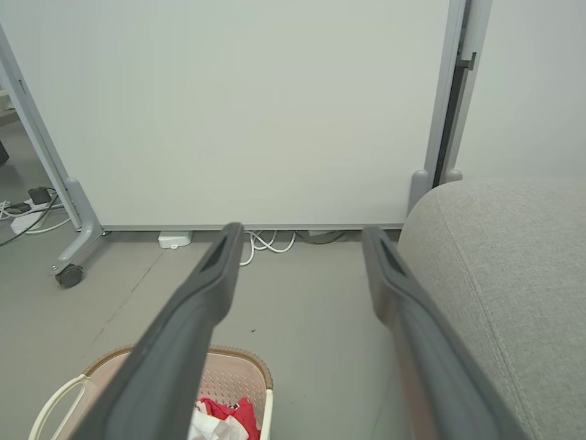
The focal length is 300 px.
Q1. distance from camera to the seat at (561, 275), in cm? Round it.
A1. 26 cm.

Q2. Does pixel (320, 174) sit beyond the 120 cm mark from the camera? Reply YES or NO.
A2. NO.

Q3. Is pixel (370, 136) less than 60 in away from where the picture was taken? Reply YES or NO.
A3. YES.

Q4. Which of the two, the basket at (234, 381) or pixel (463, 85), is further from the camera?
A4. Pixel (463, 85).

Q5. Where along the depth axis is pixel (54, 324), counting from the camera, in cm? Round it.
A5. 72 cm.

